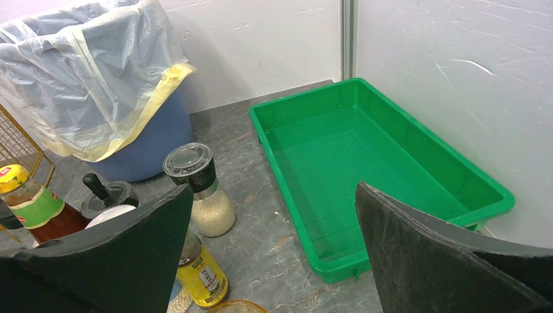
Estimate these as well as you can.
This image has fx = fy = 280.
How is the silver-capped jar positioned relative to the gripper's fingertips? Answer with x, y, z in inches, where the camera axes are x right, y up, z forward.
-4.0, 0.3, 7.5
Find x, y, z, in inches, such that the small bottle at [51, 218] is at the fingertip point plus (x, y, z) along the camera axes x right, y up, z forward.
-9.7, -2.0, 6.3
